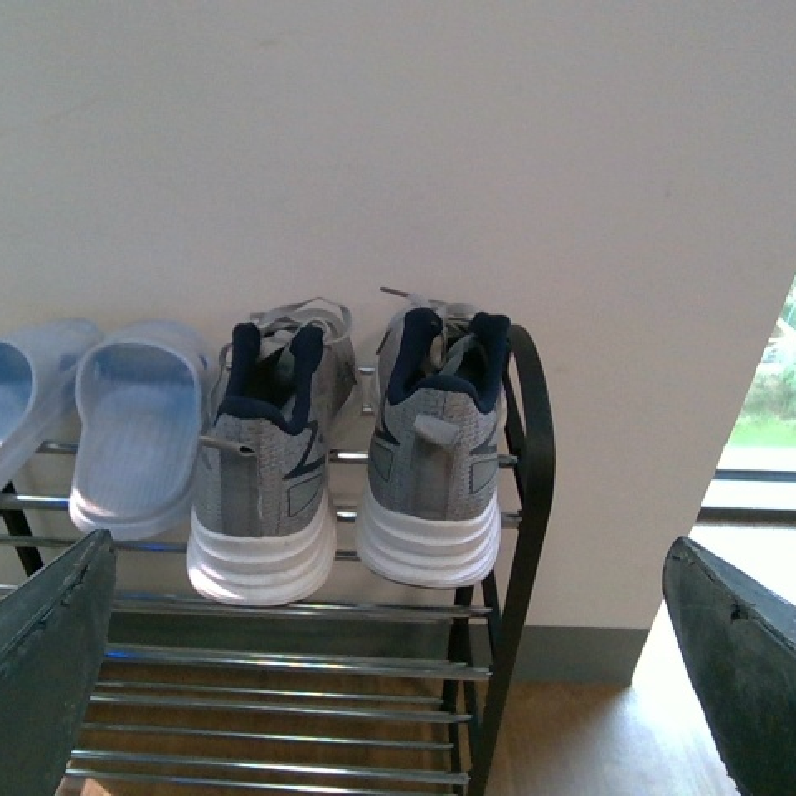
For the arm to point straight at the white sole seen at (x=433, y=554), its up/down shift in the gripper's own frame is 159 mm down.
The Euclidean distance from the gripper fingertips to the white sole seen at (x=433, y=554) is 238 mm.
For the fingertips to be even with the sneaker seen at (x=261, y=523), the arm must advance 167 mm.
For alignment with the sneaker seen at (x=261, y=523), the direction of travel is left.
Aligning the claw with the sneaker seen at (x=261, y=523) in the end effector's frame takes 44 mm left and 134 mm down.
